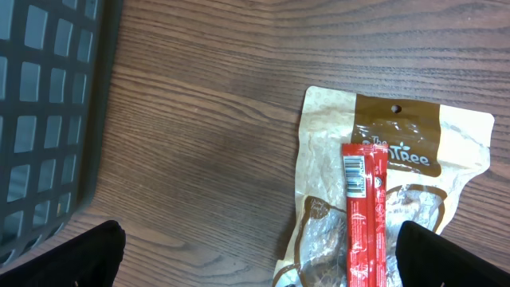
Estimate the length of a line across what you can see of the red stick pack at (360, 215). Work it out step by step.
Real size ≈ 2.8 cm
Endpoints: (347, 215), (384, 215)
Apparent size = 384 - 347 = 37 px
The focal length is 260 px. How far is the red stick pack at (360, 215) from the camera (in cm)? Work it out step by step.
Distance from the camera = focal length · real size / apparent size = 260 · 2.8 / 37 = 19.7 cm
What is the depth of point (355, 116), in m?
0.219
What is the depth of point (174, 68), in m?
0.261
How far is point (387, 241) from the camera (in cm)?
21.2
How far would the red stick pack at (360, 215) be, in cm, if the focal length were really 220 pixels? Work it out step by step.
Distance from the camera = focal length · real size / apparent size = 220 · 2.8 / 37 = 16.6 cm
